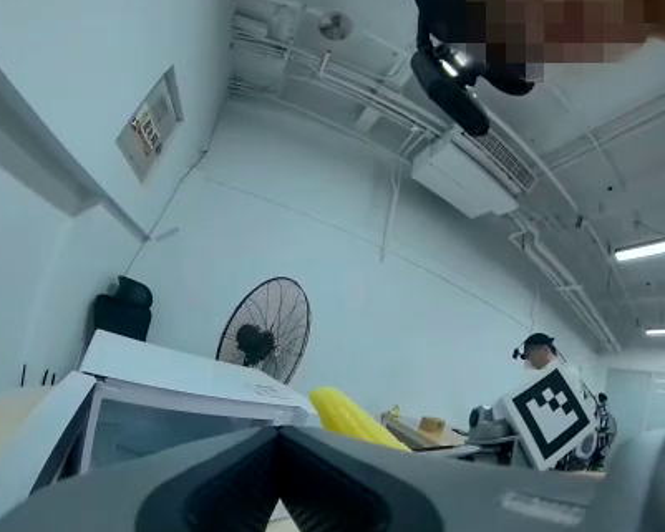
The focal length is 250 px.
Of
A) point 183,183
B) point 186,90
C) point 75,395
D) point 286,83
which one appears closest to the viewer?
point 75,395

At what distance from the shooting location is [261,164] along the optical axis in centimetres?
202.4

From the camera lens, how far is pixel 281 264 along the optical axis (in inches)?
75.10

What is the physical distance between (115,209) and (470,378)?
3.390 m

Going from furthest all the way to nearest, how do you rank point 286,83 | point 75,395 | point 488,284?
point 488,284, point 286,83, point 75,395

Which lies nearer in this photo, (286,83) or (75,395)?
(75,395)

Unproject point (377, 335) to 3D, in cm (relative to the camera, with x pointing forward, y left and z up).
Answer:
(211.6, -39.5, -58.5)

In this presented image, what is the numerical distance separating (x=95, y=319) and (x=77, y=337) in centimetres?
18.1

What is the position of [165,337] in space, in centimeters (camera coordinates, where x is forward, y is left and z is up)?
(144.5, 116.5, -48.2)

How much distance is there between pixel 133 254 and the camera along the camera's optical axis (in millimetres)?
1335

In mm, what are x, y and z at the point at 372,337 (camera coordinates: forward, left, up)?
(2094, -350, -594)

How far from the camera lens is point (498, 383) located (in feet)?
8.843

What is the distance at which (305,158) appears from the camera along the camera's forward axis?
219.2 centimetres

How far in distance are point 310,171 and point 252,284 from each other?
1121 mm

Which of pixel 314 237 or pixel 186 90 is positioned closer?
pixel 186 90

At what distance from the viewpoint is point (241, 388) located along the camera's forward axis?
38.9 centimetres

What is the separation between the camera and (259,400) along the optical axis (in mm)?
360

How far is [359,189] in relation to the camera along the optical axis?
7.654 feet

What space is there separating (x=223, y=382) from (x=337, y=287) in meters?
1.687

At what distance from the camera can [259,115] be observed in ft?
6.918

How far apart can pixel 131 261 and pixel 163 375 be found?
1.531m

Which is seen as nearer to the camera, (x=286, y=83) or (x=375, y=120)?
(x=286, y=83)

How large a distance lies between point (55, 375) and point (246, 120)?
94.81 inches
